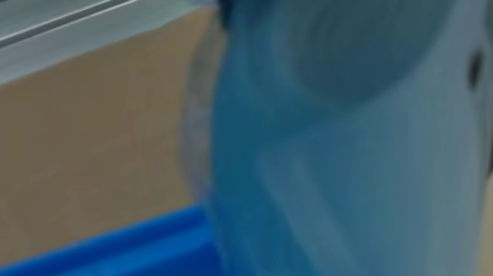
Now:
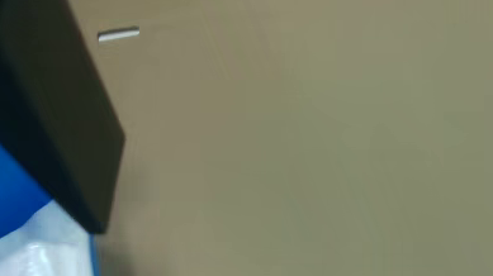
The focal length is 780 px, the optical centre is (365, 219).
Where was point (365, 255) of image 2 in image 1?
out of view
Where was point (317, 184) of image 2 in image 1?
out of view
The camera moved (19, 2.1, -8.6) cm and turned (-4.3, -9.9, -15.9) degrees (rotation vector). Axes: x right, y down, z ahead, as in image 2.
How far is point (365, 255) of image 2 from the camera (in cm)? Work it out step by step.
Match in image 1: out of view, so can't triangulate
Estimated depth ≈ 46.6 cm
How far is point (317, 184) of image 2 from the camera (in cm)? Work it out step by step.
Match in image 1: out of view, so can't triangulate
Estimated depth ≈ 48.8 cm
